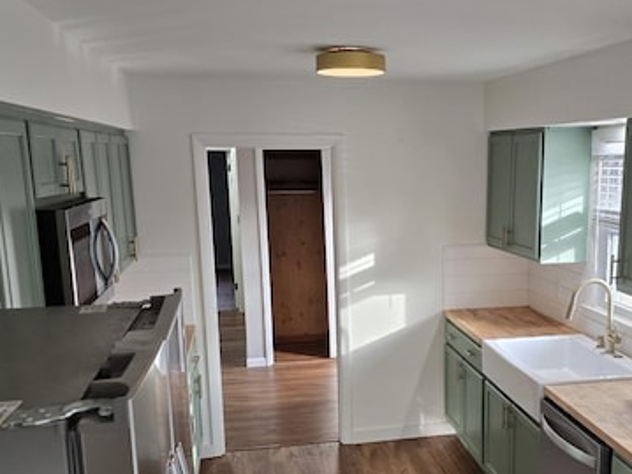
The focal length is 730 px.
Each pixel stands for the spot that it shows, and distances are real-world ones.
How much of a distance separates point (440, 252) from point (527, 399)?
5.43 ft

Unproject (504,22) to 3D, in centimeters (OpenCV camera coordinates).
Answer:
(67, -76, 260)

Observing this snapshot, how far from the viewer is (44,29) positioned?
8.67 ft

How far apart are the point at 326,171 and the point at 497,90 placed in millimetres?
2578

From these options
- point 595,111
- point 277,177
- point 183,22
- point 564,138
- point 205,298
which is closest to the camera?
point 183,22

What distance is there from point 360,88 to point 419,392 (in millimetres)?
2087

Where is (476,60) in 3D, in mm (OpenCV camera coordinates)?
(802, -873, 3637)

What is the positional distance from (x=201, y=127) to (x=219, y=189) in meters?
6.68

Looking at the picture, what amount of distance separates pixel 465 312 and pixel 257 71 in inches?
80.5

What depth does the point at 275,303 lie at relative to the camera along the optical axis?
7.77 m

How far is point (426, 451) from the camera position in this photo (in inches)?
187

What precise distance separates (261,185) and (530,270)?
3009mm

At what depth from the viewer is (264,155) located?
752 centimetres

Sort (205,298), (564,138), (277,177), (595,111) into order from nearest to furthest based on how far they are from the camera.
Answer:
(595,111) → (564,138) → (205,298) → (277,177)

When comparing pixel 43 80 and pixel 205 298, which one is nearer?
pixel 43 80

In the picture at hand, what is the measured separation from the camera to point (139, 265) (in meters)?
4.69

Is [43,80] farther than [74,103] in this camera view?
No

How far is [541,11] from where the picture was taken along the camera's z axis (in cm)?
242

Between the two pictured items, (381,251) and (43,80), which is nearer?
(43,80)

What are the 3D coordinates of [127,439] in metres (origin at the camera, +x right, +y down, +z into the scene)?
(-0.22, 0.24, 0.87)

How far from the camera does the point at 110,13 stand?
258cm

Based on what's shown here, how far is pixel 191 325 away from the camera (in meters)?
4.71

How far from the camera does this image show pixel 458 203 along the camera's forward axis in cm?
486
